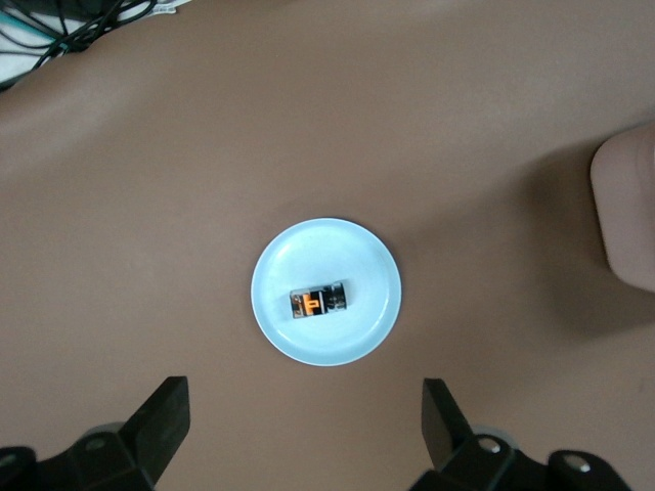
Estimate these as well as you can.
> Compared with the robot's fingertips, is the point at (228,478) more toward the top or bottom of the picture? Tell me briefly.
The point at (228,478) is nearer the bottom of the picture than the robot's fingertips.
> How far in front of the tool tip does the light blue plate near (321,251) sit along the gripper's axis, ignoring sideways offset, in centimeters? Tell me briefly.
Looks like 34.0 cm.
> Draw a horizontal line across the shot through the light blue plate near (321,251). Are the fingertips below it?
Yes.
